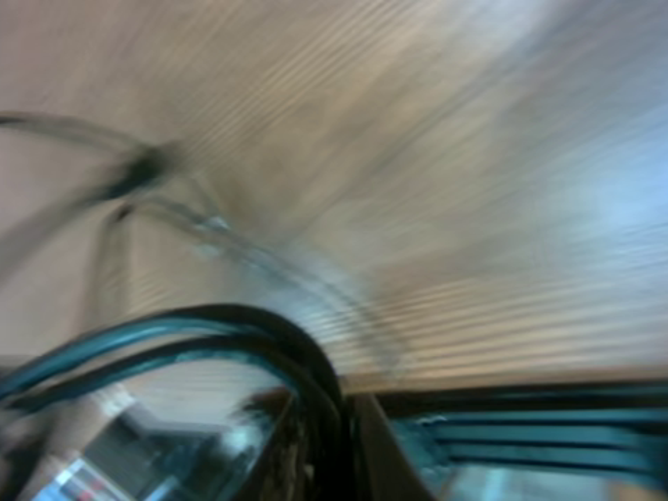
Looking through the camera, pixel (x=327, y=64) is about 0.21 meters away.
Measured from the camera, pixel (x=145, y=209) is 0.37 meters away.
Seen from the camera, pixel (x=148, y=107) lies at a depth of 0.29 meters.
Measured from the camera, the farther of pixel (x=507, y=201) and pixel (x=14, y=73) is pixel (x=14, y=73).
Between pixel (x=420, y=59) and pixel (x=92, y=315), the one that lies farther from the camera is pixel (x=92, y=315).
